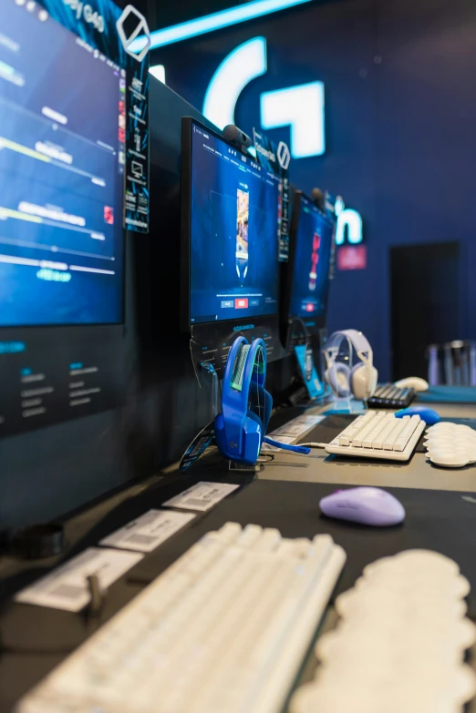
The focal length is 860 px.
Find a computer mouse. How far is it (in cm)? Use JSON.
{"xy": [364, 506], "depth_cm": 117.2}
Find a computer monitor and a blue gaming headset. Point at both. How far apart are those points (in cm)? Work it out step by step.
Computer monitor: pixel (227, 231), depth ≈ 156.3 cm
Blue gaming headset: pixel (246, 405), depth ≈ 142.5 cm
Gap across the image ≈ 31.1 cm
Depth gap = 156.3 - 142.5 = 13.8 cm
Distance = sqrt(gap across the image^2 + depth gap^2) = sqrt(31.1^2 + 13.8^2) = 34.0 cm
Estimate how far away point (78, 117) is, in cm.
115.8
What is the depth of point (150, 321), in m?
1.460
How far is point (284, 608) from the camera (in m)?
0.920
